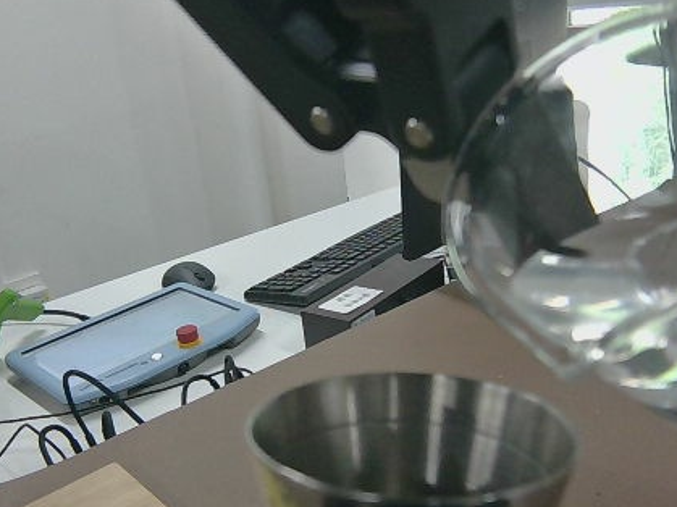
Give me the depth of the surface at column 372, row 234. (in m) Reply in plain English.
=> 1.352 m from the camera.
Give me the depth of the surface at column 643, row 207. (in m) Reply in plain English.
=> 0.120 m from the camera.
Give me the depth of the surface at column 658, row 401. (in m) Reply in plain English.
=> 0.125 m from the camera.
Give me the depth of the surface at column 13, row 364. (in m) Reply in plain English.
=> 0.999 m from the camera.
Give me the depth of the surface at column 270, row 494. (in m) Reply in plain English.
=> 0.104 m from the camera.
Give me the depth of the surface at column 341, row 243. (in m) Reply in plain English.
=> 1.344 m from the camera.
